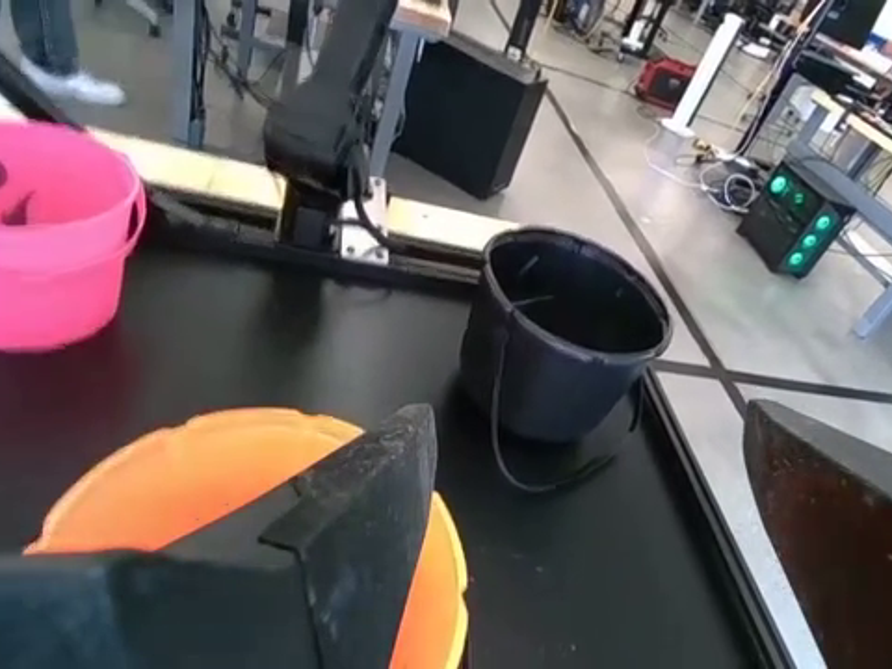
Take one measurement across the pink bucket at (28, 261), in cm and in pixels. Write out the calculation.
Physical size ≈ 17.1 cm
Edge pixels: (39, 125), (39, 350)
Apparent size = 350 - 125 = 225 px
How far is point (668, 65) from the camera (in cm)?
500.2
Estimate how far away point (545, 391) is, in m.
0.476
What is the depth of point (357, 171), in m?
0.581
